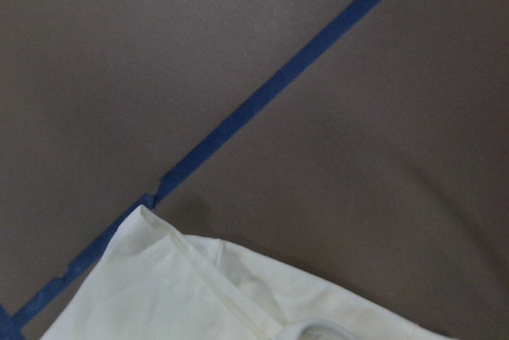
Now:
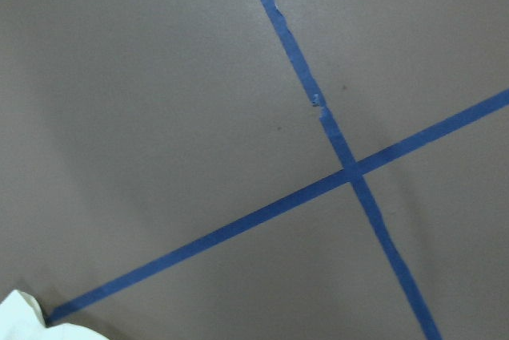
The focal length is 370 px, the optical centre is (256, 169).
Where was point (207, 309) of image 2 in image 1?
[367, 111]
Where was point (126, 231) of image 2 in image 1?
[230, 48]
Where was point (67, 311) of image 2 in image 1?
[177, 177]
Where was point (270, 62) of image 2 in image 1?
out of view
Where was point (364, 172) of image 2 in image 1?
out of view
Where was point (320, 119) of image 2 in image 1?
out of view
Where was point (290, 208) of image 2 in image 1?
out of view
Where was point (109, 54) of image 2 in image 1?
out of view
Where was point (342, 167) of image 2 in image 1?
out of view
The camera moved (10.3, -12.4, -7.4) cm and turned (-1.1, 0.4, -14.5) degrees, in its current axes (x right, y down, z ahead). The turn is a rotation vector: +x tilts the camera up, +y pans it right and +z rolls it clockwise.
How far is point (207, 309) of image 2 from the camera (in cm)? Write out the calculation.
Match in image 1: (367, 111)
Lens distortion: small
Corrected for the turn = (367, 111) rotated by (1.1, -0.4, 14.5) degrees = (376, 133)
Disparity in y = 133 - 309 = -176 px
Pixels from centre = 133 - 169 = -36 px
Depth = (focal length * move down - pixels from centre * move ahead) / disparity = (370 * (-12.4) - (-36) * (-7.4)) / (-176) = (-4588 - 266.4) / (-176) = -4854.4 / (-176) = 27.6 cm
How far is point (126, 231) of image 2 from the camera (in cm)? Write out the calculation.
Match in image 1: (230, 48)
Lens distortion: small
Corrected for the turn = (230, 48) rotated by (1.1, -0.4, 14.5) degrees = (259, 37)
Disparity in y = 37 - 231 = -194 px
Pixels from centre = 37 - 169 = -132 px
Depth = (focal length * move down - pixels from centre * move ahead) / disparity = (370 * (-12.4) - (-132) * (-7.4)) / (-194) = (-4588 - 976.8) / (-194) = -5564.8 / (-194) = 28.7 cm
